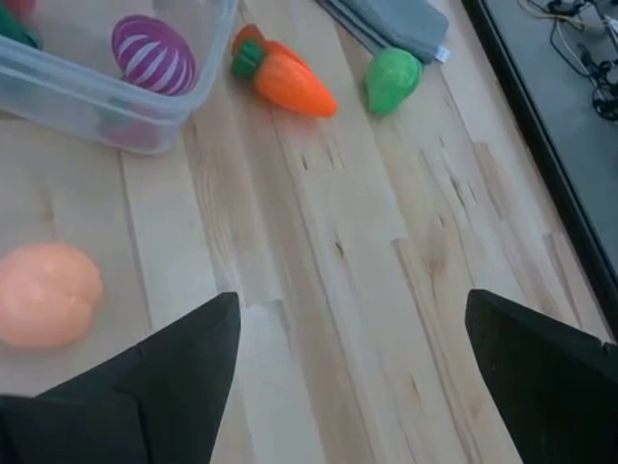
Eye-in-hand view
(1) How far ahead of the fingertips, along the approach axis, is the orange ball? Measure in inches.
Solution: 3.0 in
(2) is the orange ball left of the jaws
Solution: yep
